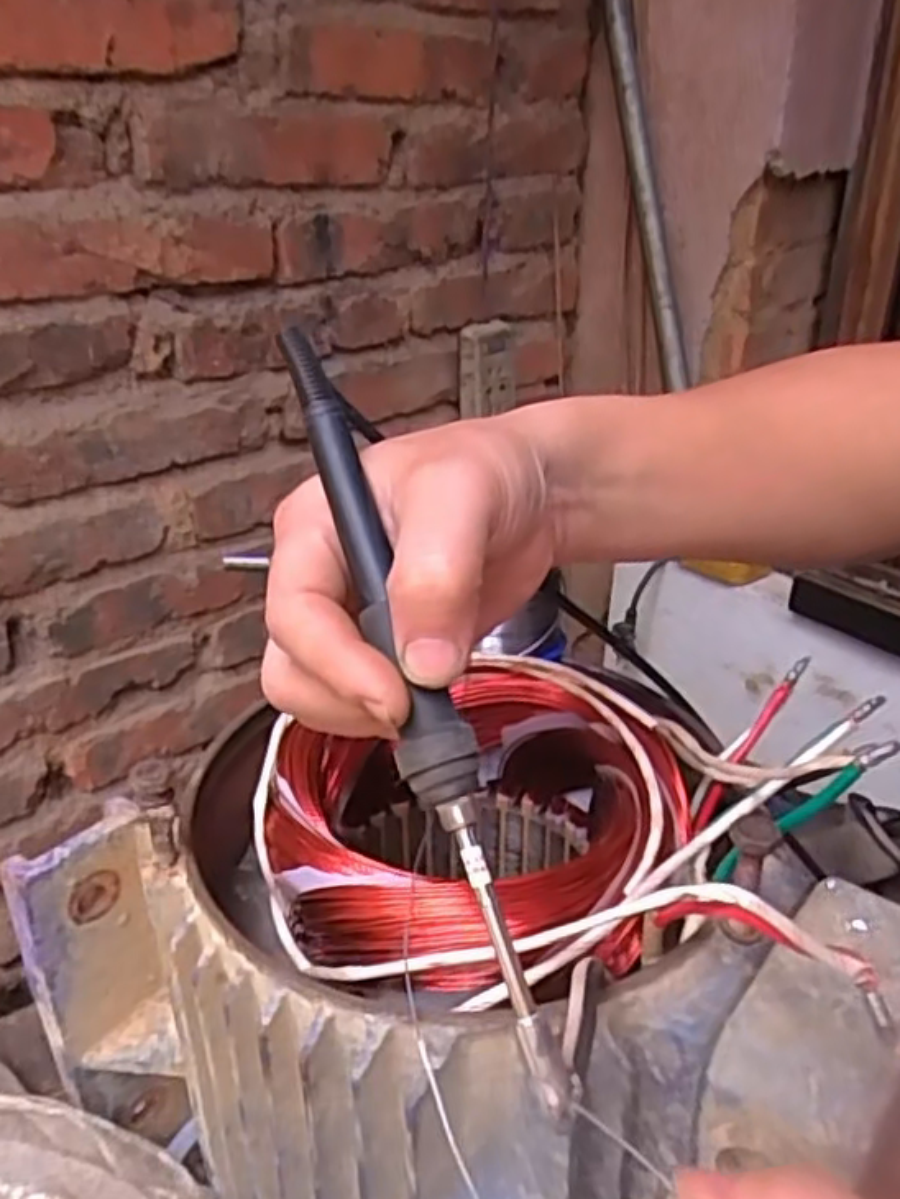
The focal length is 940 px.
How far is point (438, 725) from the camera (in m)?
0.254
